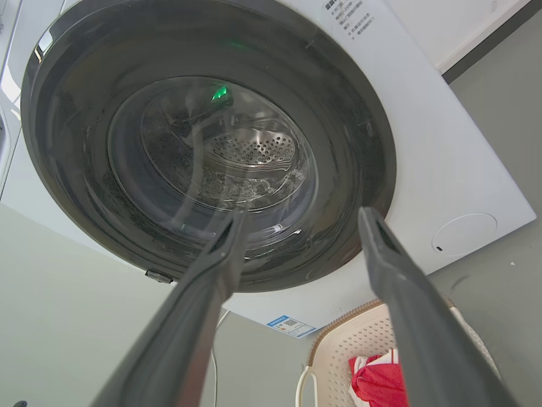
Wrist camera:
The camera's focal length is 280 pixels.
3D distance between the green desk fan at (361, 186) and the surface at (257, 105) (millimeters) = Not in frame.
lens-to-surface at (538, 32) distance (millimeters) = 653
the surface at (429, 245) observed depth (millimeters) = 499
